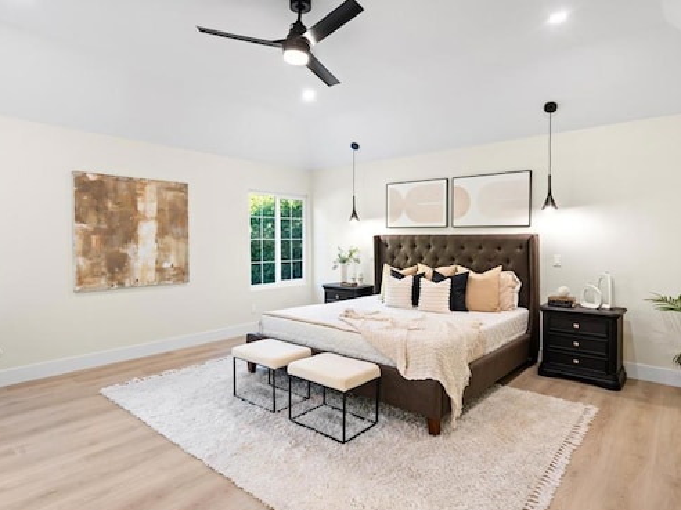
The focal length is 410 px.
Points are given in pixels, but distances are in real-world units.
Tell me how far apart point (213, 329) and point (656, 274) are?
5240 millimetres

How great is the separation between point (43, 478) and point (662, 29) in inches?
209

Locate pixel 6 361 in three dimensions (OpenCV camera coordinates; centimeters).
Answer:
(-324, 103, 411)

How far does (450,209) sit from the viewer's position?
537 centimetres

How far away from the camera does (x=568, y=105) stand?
13.6 ft

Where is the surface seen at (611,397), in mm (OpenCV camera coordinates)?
(2431, 1277, 3666)

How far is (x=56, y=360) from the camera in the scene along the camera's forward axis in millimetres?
4394

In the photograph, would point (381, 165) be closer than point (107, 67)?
No

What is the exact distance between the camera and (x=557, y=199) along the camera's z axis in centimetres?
454

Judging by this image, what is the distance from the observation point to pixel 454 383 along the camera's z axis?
302 cm

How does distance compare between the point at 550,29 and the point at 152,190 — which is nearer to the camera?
the point at 550,29

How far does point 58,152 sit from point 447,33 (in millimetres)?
4011

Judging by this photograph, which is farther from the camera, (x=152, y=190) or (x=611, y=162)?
(x=152, y=190)

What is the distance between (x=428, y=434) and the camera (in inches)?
116

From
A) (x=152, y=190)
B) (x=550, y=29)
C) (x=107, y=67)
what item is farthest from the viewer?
(x=152, y=190)

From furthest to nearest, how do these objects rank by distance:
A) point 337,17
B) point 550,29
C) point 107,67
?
point 107,67
point 550,29
point 337,17

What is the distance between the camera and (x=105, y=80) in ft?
13.4

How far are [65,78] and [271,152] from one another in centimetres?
273

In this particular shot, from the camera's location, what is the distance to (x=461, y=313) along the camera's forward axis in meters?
4.32

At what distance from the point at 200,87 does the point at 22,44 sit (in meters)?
1.54

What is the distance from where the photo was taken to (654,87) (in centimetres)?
367

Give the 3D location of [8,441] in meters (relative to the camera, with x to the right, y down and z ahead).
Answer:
(-2.34, 1.32, 3.00)

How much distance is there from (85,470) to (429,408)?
2255 mm
